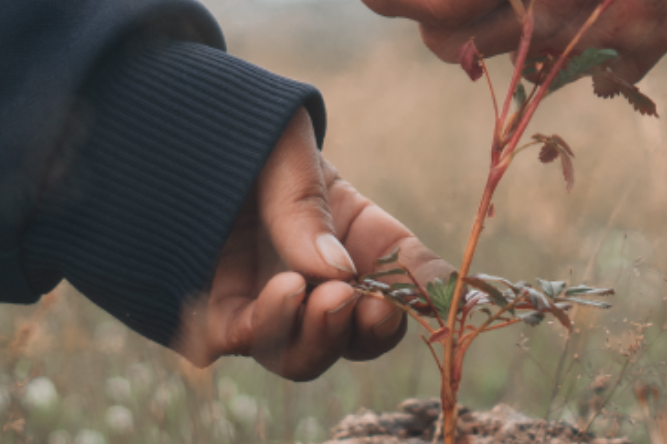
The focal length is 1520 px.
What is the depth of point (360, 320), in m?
0.431
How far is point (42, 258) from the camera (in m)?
0.481
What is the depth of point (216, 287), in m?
0.476
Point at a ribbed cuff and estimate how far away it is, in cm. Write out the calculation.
Location: (159, 178)
Edges: (83, 291), (236, 57)
Size in the image = √((236 - 83)² + (291 - 57)²) = 280 px
True size ≈ 8.8 cm
Distance = focal length × true size / size in the image = 1520 × 8.8 / 280 = 47.8 cm
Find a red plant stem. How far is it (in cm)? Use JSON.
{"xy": [470, 251], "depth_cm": 42.2}
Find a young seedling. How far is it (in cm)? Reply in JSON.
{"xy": [514, 136], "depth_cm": 41.9}
